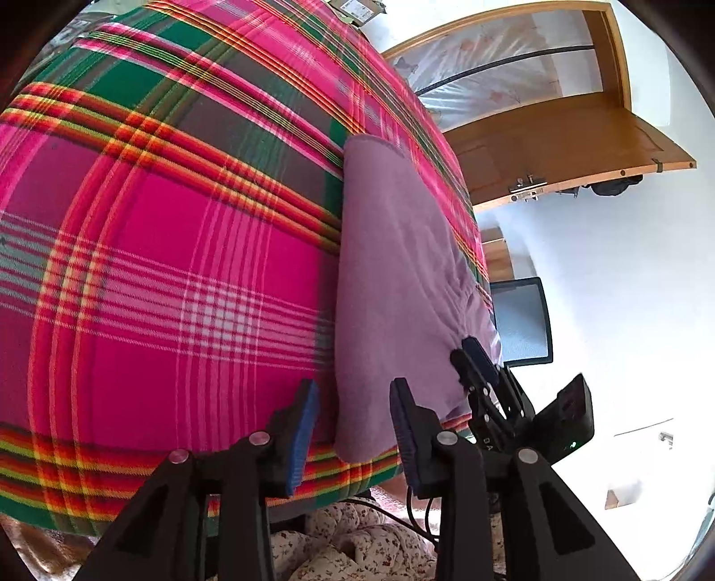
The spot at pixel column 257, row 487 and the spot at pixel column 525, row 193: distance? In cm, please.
123.9

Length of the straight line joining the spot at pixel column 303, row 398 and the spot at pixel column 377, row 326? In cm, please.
6.3

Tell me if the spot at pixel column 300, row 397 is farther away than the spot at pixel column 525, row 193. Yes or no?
No.

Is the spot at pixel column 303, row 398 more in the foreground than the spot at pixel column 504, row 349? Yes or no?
Yes.

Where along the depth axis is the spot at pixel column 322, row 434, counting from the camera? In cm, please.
13.7

